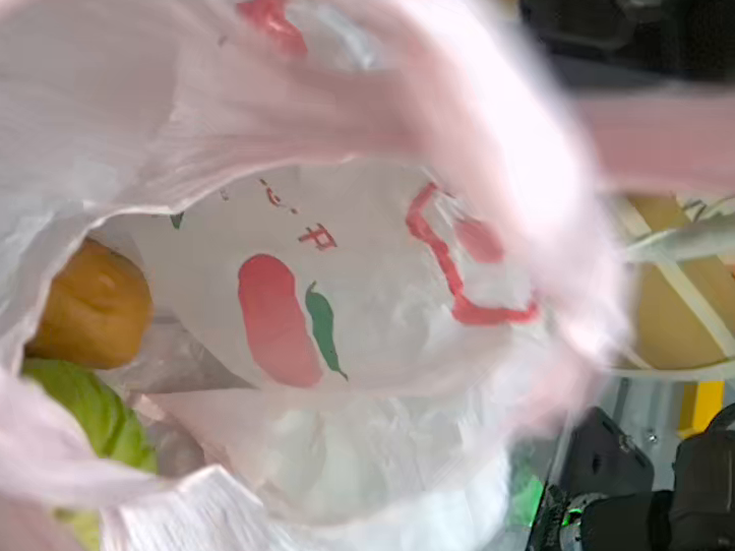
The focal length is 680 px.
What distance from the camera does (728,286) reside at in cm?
41.7

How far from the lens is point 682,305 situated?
1.419ft

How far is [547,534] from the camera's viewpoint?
50.5cm

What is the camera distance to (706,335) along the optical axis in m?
0.438

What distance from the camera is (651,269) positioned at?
42.4 centimetres
